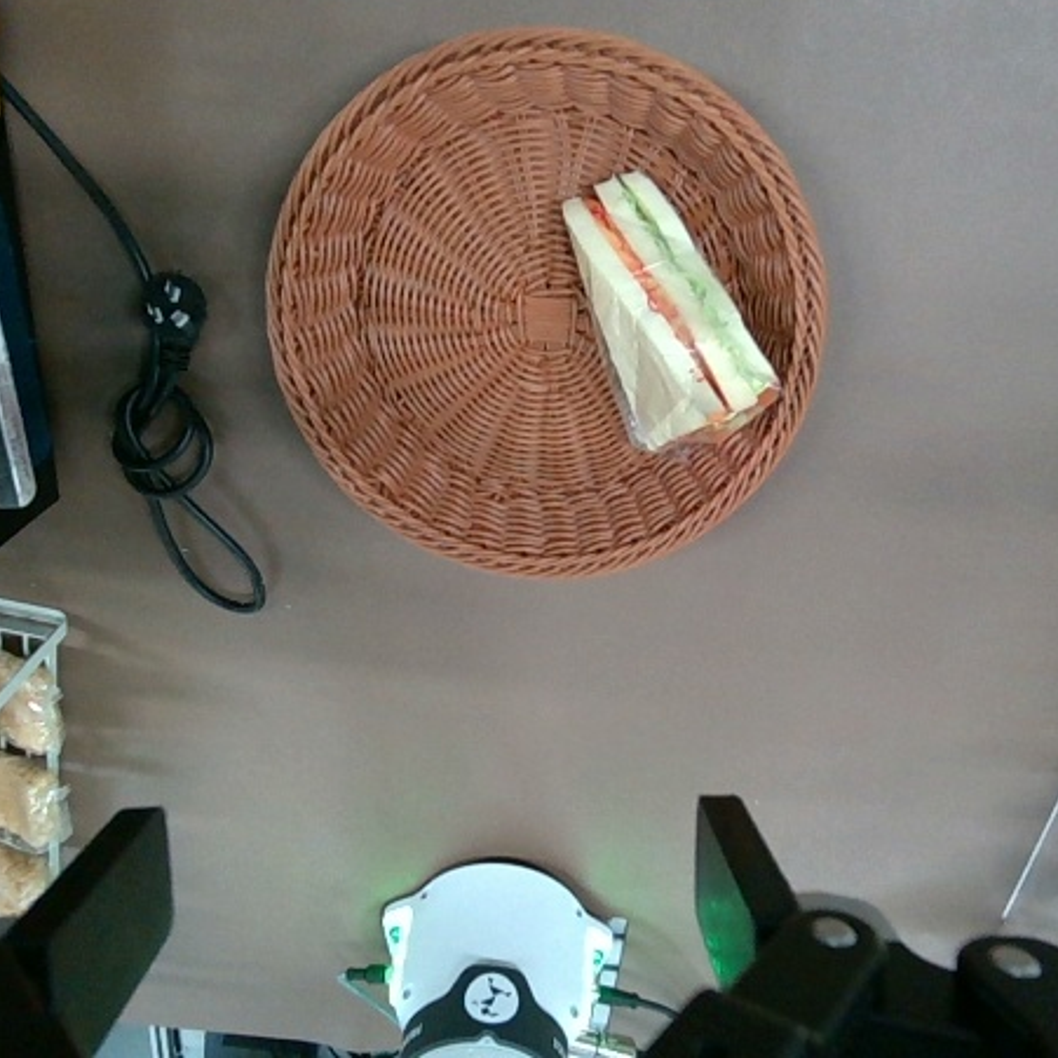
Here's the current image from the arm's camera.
Q: How wide does the round reddish-brown basket measure?
A: 292 mm.
Q: Range to the round reddish-brown basket?
A: 516 mm.
Q: How far is the sandwich at x=672, y=313 away from the round reddish-brown basket at x=425, y=287?
A: 155 mm.
